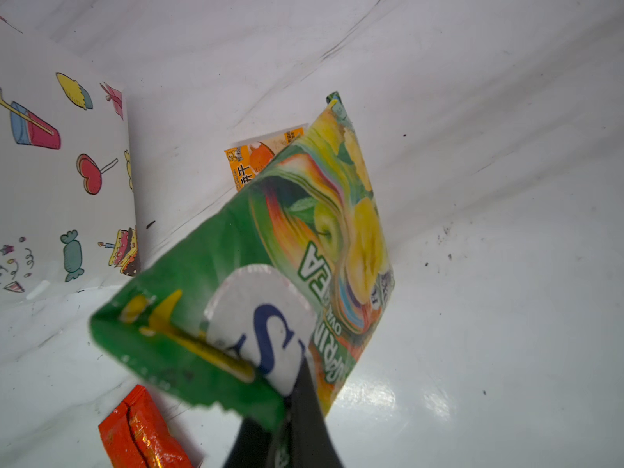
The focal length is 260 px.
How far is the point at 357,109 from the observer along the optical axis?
0.785ft

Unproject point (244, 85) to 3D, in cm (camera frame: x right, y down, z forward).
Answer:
(-7.1, -14.4, 25.7)

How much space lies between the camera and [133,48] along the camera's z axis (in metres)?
0.28

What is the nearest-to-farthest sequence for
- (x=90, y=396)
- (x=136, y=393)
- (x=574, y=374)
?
(x=574, y=374), (x=136, y=393), (x=90, y=396)

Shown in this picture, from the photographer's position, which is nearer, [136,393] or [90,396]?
[136,393]

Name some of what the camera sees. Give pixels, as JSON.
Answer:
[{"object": "green candy bag", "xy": [238, 243]}]

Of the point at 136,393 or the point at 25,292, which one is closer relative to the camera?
the point at 25,292

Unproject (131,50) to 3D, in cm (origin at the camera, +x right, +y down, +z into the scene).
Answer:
(-21.8, -20.7, 28.1)

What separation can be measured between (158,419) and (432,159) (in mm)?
338

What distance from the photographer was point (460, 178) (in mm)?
225

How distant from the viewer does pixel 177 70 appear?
0.886ft

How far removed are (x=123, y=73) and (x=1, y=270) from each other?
0.24 metres

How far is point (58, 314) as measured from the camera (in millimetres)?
283

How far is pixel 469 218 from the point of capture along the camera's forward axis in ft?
0.73

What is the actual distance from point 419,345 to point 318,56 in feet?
0.84

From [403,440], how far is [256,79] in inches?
12.88

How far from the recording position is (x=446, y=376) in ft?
0.73

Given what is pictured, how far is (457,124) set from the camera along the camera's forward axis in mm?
227
